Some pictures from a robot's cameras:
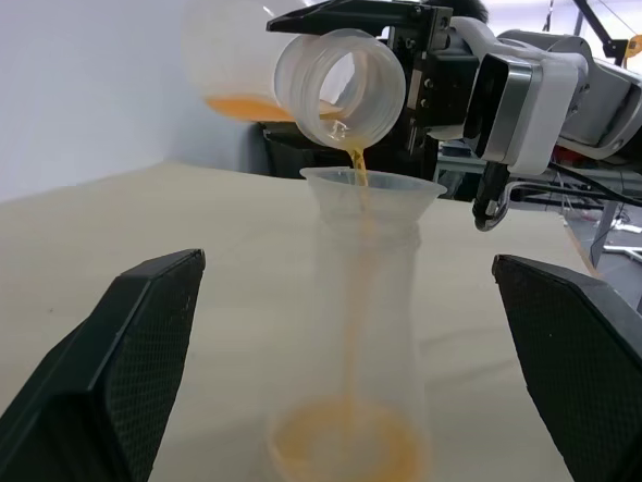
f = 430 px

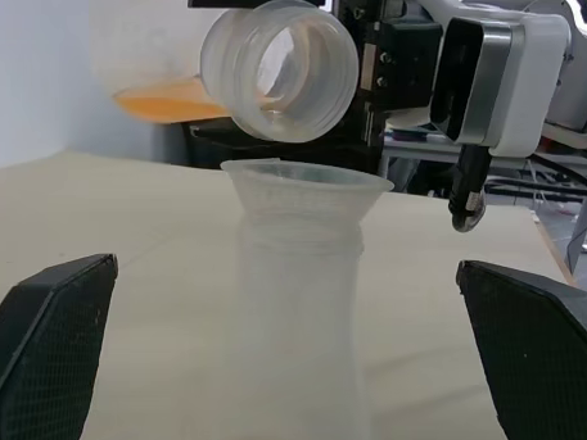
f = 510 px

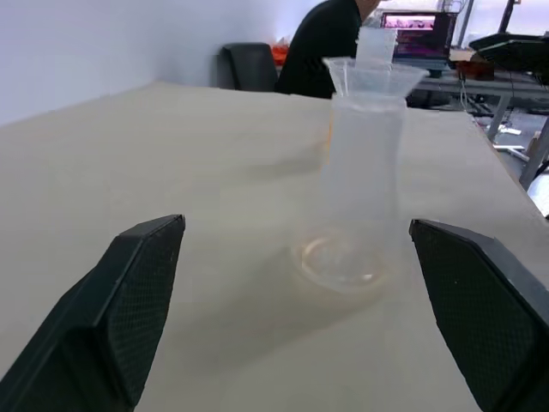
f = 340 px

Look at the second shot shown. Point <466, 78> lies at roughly 7.5 inches from the camera.
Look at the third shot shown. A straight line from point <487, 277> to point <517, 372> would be 0.7 inches long.
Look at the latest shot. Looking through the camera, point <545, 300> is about 2.4 inches away.
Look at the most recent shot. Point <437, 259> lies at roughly 3.5 inches from the camera.
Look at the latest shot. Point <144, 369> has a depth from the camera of 2.8 inches.
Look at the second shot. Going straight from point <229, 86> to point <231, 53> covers 0.5 inches.
